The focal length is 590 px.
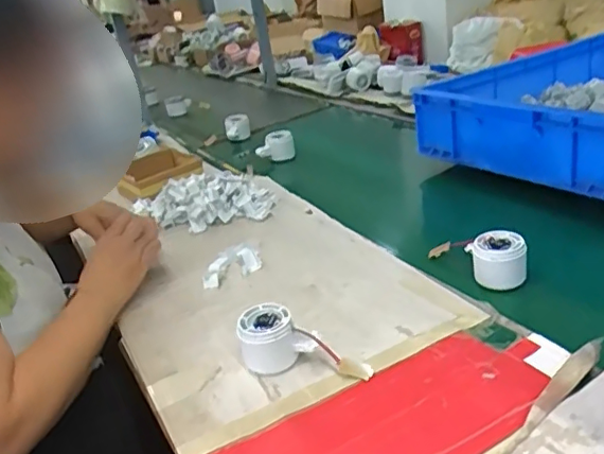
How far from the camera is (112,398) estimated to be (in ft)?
2.251

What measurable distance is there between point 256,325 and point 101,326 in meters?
0.230

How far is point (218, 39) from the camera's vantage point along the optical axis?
88.43 inches

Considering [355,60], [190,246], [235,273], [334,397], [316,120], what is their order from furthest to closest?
1. [355,60]
2. [316,120]
3. [190,246]
4. [235,273]
5. [334,397]

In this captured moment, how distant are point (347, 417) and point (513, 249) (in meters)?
0.289

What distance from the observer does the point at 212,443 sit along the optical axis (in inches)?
20.58

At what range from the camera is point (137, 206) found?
104.7 centimetres

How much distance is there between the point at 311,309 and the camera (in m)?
0.699

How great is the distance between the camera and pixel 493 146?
0.933 meters

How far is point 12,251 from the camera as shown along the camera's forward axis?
30.24 inches

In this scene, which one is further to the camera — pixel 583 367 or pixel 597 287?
pixel 597 287

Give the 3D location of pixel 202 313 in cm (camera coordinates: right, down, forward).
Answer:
(-12.2, 10.6, 72.7)

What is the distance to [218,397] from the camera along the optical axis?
591 millimetres

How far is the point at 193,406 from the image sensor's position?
22.51 inches

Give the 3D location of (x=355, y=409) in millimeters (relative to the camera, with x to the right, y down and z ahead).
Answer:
(49, 166, 536)

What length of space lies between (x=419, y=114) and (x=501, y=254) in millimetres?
414

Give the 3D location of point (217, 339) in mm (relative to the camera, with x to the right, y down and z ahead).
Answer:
(-96, 128, 671)

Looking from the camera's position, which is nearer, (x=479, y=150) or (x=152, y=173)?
(x=479, y=150)

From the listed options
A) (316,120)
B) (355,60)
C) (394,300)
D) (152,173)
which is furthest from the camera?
(355,60)

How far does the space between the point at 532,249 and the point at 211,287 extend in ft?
1.660

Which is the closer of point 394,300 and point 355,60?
point 394,300

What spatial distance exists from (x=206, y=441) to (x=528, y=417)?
0.905ft

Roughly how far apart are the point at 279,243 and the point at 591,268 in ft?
1.496
